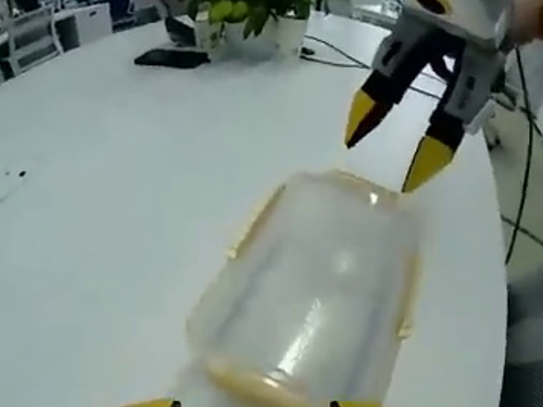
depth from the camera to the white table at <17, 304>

20.4 cm

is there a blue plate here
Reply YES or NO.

NO

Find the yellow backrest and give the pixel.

not in frame

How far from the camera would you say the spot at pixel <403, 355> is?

21.5 cm

